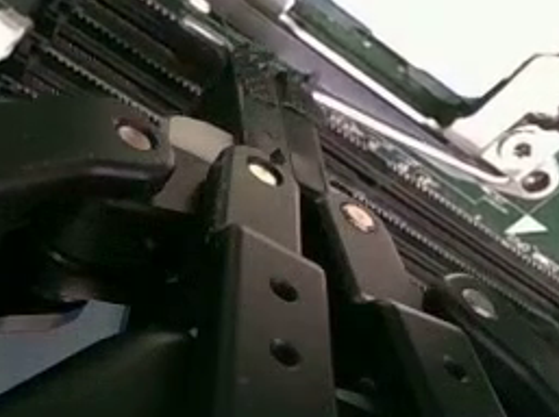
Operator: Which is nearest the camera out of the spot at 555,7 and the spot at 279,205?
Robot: The spot at 279,205
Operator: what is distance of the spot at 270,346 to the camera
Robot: Roughly 8.4 cm
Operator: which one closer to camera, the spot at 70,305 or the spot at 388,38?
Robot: The spot at 70,305
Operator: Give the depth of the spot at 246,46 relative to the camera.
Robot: Roughly 16.0 cm
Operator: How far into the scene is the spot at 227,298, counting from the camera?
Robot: Roughly 8.7 cm
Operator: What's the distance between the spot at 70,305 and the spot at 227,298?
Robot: Roughly 2.9 cm
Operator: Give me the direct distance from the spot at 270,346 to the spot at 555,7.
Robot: Roughly 9.4 cm
